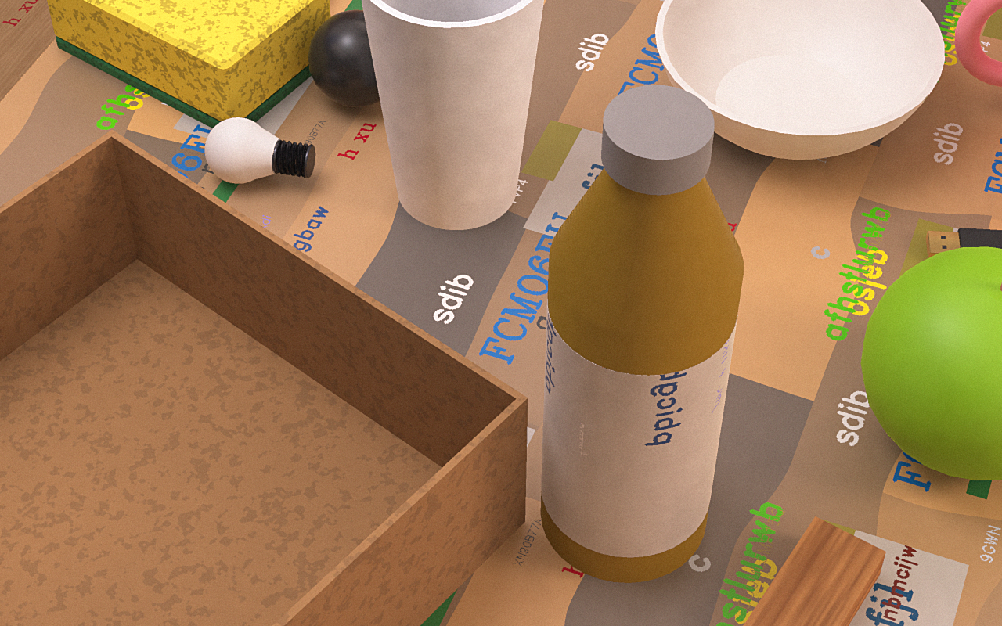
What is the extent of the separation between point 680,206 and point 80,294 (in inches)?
10.96

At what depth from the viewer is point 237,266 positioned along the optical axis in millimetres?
647

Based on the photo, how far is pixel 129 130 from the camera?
2.471 feet

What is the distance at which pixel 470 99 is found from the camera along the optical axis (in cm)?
65.7

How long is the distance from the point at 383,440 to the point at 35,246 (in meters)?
0.14

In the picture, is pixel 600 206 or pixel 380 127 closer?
pixel 600 206

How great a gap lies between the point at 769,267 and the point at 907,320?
0.356ft

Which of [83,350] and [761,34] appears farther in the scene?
[761,34]

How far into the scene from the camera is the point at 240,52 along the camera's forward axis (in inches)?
28.59

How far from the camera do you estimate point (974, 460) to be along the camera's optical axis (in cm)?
59.8

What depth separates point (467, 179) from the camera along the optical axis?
691 mm

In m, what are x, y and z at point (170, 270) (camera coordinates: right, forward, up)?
(-0.124, 0.686, 0.016)

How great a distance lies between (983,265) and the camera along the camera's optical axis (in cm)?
60.3

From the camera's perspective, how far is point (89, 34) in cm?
76.4

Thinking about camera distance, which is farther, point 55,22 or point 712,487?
point 55,22

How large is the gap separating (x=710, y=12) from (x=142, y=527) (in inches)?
12.89

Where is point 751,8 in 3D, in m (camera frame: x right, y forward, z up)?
(0.107, 0.778, 0.130)
